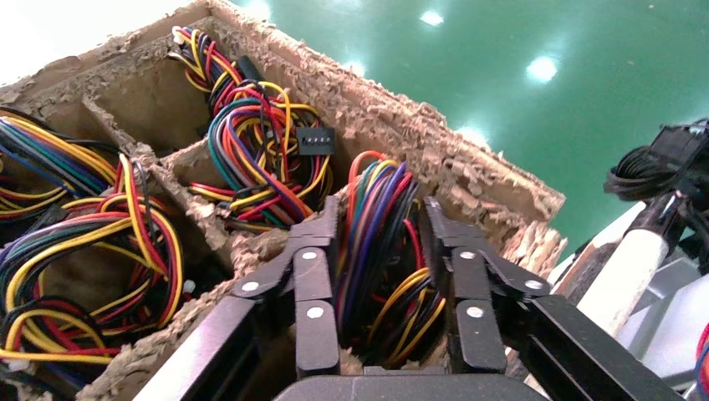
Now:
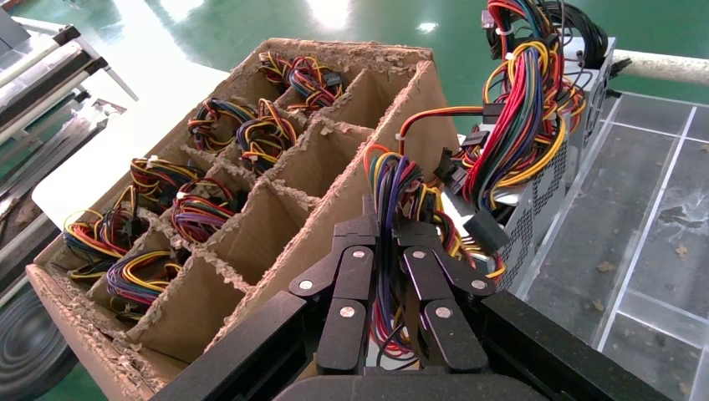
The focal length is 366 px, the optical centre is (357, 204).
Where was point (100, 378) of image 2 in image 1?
out of view
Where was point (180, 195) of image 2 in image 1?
out of view
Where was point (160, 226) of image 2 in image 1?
out of view
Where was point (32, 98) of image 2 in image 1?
out of view
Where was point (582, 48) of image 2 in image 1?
out of view
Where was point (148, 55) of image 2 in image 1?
out of view
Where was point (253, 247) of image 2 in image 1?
out of view
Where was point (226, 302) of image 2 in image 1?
out of view
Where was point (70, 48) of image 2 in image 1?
out of view
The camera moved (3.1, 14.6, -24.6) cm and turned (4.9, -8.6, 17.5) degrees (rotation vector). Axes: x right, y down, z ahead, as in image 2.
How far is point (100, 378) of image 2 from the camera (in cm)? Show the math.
Match in image 1: out of view, so can't triangulate
Estimated depth ≈ 28.0 cm
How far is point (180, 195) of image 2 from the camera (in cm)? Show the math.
Match in image 1: out of view, so can't triangulate
Estimated depth ≈ 32.9 cm
